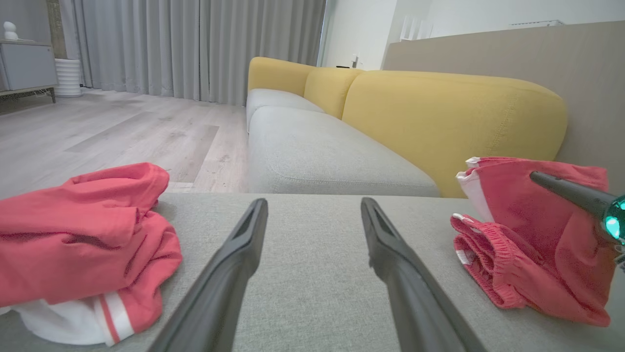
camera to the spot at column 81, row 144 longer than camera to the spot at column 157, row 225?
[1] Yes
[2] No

[1] Yes

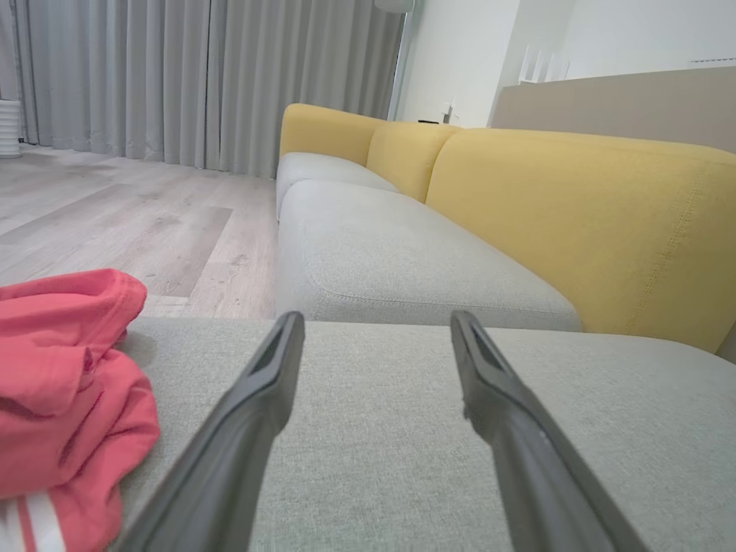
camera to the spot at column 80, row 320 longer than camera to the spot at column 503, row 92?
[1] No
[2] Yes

[1] No

